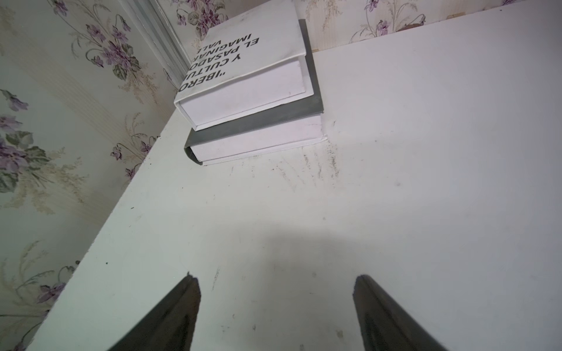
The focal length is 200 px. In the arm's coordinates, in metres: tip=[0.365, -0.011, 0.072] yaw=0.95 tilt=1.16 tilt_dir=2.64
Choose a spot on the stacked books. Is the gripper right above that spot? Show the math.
Stacked books: at (249, 91)
Where the gripper would land: (301, 304)
Gap right in the picture ≈ -0.033 m
Gap up in the picture ≈ 0.182 m
Picture right, in the arm's axes = (cos(yaw), sin(yaw)) = (cos(0.95), sin(0.95)) = (0.582, 0.813)
Picture up, in the arm's axes = (-sin(yaw), cos(yaw)) = (-0.813, 0.582)
Move = gap right · picture right + gap up · picture up = -0.033 · (0.582, 0.813) + 0.182 · (-0.813, 0.582) = (-0.167, 0.079) m
Goal = tip + move = (0.365, -0.011) + (-0.167, 0.079) = (0.198, 0.068) m
Distance to move = √((-0.167)² + 0.079²) = 0.185 m
Lined up (within 0.02 m)? 0.185 ≥ 0.02, so no
